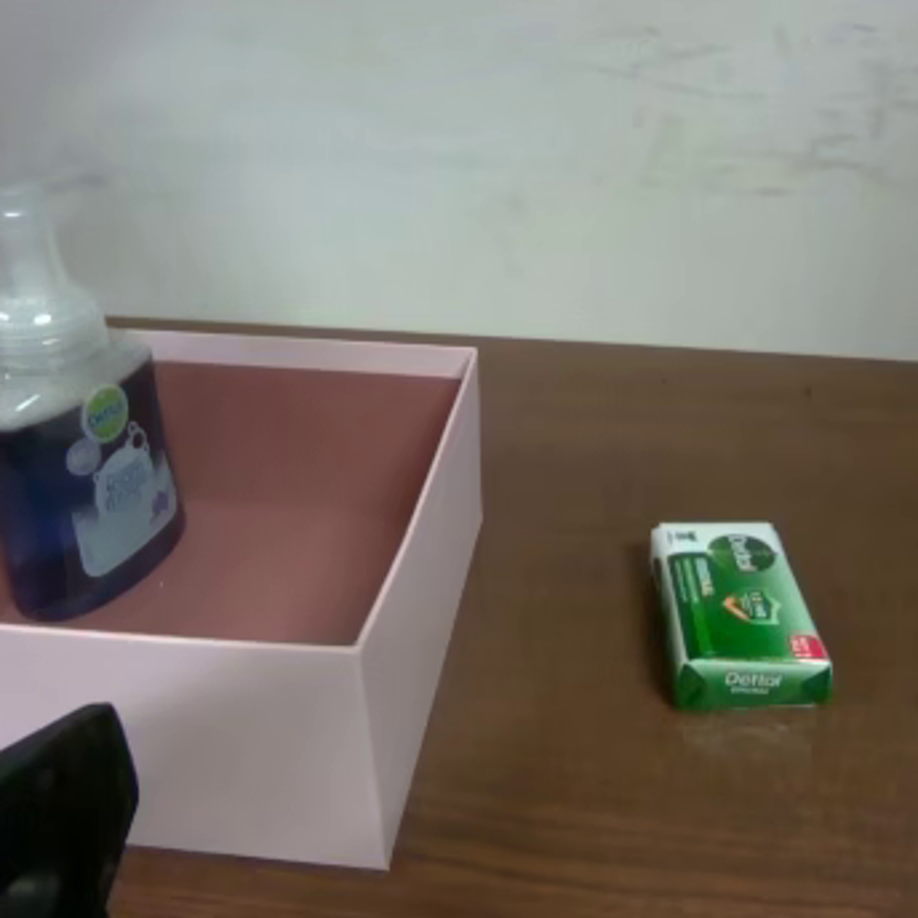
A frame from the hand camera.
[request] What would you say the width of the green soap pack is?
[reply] 53 mm
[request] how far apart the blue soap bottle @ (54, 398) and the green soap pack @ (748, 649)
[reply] 271 mm
